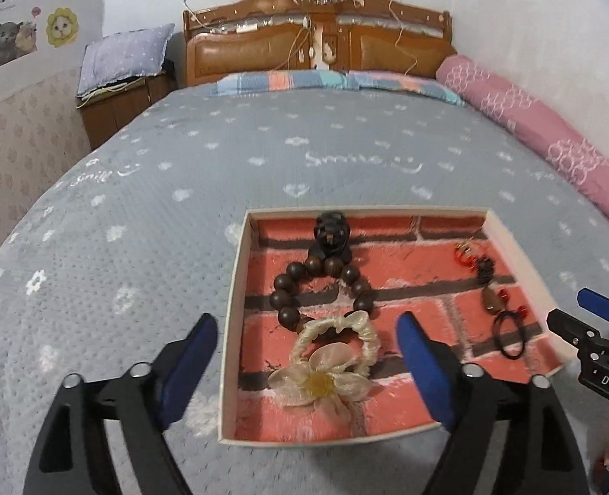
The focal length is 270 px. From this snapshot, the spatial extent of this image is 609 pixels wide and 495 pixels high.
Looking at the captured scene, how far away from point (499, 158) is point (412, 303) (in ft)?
2.04

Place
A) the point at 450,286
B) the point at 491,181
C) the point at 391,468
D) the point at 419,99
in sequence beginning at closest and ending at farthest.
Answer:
1. the point at 391,468
2. the point at 450,286
3. the point at 491,181
4. the point at 419,99

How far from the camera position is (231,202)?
384 mm

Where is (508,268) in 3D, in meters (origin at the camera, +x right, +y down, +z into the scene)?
(0.265, 0.028, 0.274)

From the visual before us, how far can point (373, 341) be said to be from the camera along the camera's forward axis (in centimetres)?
19.2

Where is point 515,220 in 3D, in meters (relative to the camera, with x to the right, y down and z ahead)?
(0.363, -0.046, 0.354)

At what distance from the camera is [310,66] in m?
1.34

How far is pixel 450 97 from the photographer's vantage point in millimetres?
1084

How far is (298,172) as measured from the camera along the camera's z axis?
44.9cm

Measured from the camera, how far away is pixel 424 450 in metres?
0.14

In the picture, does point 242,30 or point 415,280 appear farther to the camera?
point 242,30

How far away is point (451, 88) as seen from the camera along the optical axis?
1.15 meters

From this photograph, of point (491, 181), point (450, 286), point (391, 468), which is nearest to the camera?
point (391, 468)

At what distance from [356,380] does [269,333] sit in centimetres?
8.8

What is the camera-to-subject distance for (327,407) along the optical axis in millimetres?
168

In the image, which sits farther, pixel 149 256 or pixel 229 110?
pixel 229 110

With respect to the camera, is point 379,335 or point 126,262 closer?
point 379,335

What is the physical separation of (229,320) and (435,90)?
147.0cm

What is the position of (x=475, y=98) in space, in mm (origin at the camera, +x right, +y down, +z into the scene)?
(871, -756, 997)

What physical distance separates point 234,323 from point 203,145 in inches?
19.92

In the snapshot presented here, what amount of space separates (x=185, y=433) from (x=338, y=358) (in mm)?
136

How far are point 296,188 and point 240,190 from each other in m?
0.09

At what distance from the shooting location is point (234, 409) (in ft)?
0.55
